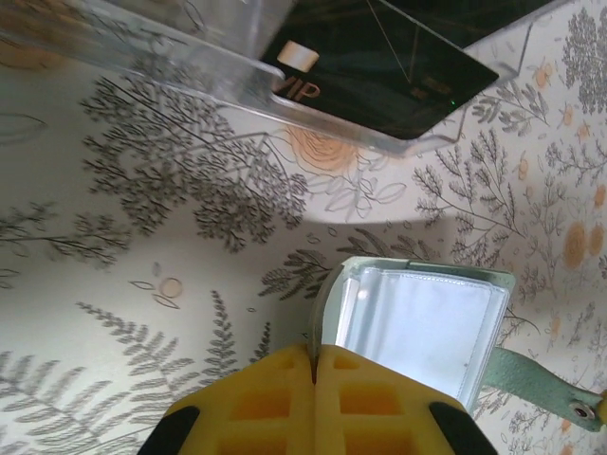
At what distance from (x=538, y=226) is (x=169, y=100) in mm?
259

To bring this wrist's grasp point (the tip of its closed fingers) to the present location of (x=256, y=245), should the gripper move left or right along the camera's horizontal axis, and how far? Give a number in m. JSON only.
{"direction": "left", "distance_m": 0.022}

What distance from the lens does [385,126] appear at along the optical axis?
0.155 metres

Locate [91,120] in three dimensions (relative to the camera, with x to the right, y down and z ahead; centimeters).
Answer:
(-6.6, -3.3, 11.3)

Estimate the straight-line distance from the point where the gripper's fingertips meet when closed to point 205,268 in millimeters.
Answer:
62

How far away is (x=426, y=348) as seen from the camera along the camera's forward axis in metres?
0.175

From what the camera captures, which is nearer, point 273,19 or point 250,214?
point 273,19

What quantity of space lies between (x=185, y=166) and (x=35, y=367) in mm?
78

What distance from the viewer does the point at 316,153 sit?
0.158m

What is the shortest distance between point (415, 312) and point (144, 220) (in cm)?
12.1

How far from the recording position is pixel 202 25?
0.126 m

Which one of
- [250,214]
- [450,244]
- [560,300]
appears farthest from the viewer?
[560,300]

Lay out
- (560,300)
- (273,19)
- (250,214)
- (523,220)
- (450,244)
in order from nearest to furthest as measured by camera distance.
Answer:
(273,19), (250,214), (450,244), (523,220), (560,300)

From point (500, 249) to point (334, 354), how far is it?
199 millimetres

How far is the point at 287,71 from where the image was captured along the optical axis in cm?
12.3

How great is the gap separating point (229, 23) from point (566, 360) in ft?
1.195

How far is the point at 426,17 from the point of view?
0.136 meters

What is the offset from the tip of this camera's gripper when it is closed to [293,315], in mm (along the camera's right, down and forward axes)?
(-8, 3, 67)

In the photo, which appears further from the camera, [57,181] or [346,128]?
[346,128]

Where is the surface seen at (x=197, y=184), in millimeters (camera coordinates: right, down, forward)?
(-39, -16, 132)

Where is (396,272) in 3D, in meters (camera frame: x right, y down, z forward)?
(0.039, 0.019, 0.161)

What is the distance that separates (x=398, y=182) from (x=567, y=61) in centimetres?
18.6

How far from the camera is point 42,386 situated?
11.4cm

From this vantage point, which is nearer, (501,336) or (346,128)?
(346,128)

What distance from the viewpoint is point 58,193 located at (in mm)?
110

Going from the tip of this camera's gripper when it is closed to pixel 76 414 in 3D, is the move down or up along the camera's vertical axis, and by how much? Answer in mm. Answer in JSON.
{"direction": "down", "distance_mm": 27}

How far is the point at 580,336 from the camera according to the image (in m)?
0.325
